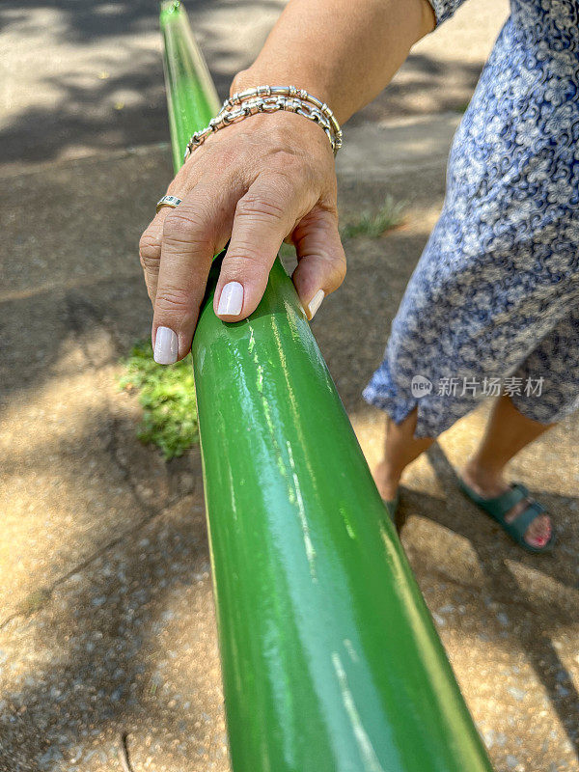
What depth does the camera see the green sandal seen at <505, 507> at?
(A) 2.14 m (B) 0.91 m (C) 1.40 m (D) 3.28 m
(C)

